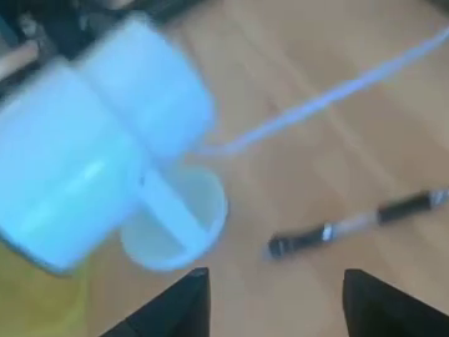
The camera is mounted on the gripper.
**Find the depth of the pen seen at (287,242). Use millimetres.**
309 millimetres

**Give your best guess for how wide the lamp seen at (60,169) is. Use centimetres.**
15.1 centimetres

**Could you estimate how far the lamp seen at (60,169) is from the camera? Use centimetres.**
23.0 centimetres

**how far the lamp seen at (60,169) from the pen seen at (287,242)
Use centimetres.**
16.6 centimetres

